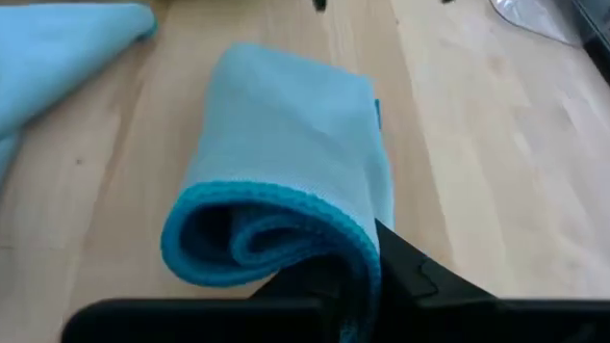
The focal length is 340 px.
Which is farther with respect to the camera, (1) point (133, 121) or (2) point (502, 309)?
(1) point (133, 121)

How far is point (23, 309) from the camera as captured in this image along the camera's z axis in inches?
4.92

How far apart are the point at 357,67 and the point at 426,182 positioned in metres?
0.10

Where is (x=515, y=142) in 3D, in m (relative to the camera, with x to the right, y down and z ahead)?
(0.176, -0.024, 0.275)

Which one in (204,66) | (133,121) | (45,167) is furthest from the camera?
(204,66)

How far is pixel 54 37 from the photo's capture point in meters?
0.17

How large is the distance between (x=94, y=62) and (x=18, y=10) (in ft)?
0.14

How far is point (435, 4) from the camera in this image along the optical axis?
358 mm

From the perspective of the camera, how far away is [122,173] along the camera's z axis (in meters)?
0.16

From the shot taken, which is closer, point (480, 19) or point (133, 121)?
point (133, 121)

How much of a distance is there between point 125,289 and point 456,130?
23.9cm

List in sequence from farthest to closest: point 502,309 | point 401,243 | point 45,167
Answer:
point 45,167 > point 401,243 > point 502,309

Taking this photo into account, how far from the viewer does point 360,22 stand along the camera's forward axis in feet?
0.96

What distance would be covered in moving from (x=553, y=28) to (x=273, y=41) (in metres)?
0.41

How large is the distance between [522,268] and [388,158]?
109 millimetres

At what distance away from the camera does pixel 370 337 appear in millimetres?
81

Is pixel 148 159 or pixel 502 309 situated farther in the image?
pixel 148 159

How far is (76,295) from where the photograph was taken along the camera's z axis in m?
0.13

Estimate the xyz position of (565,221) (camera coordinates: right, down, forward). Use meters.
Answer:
(0.195, 0.038, 0.245)

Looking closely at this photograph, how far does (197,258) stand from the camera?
9.4 cm

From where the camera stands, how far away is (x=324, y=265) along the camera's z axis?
0.07 metres

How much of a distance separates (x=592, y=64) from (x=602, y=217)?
263mm

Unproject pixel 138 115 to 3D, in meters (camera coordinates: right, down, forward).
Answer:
(-0.088, -0.029, 0.180)
